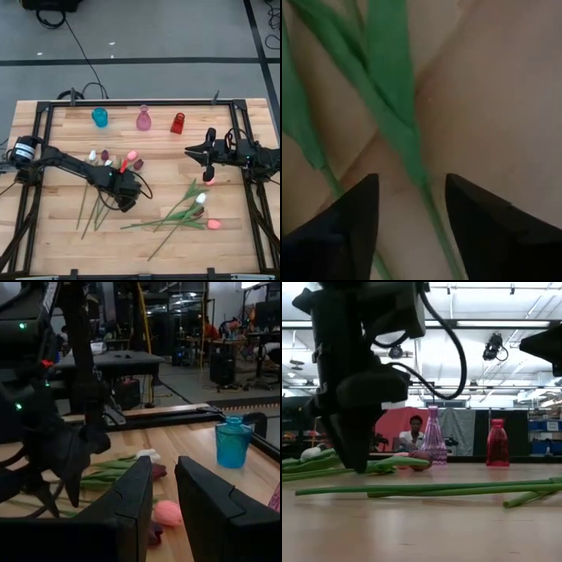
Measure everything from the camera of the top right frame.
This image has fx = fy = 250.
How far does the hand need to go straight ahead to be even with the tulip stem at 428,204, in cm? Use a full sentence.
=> Depth-wise, along the approach, the tulip stem at 428,204 lies in front of the fingers by 1.0 cm.
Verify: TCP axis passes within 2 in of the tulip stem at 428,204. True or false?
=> true
